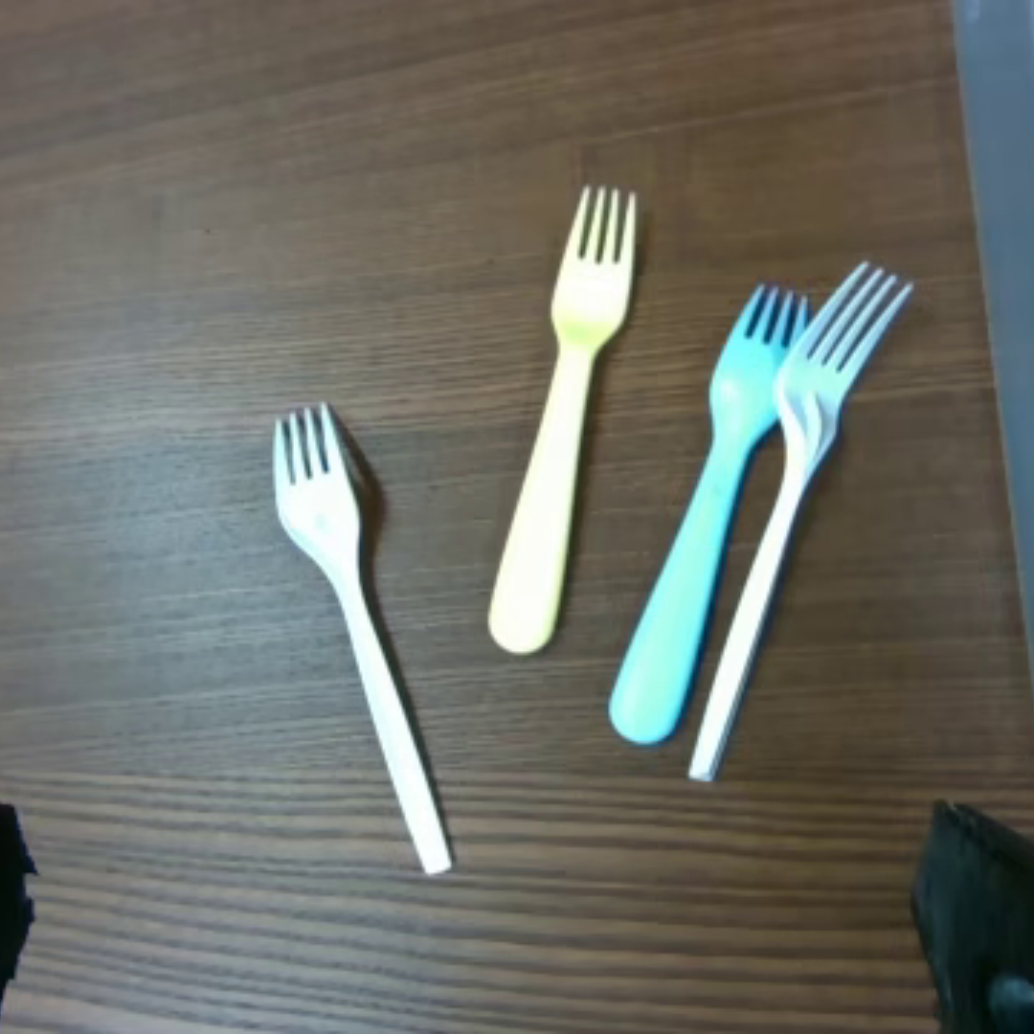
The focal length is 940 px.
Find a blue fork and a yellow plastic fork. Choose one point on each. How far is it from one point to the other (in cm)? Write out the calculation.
Blue fork: pixel (667, 636), depth ~ 30.3 cm
Yellow plastic fork: pixel (593, 291), depth ~ 32.4 cm
Offset across the image ~ 11.9 cm
Depth offset = 32.4 - 30.3 = 2.1 cm
Total distance = sqrt(offset across the image**2 + depth offset**2) = sqrt(11.9**2 + 2.1**2) = 12.1 cm
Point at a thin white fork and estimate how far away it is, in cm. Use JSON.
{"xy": [317, 504], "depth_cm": 32.2}
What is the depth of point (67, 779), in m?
0.341
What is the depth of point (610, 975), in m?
0.297
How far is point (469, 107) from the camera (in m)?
0.348
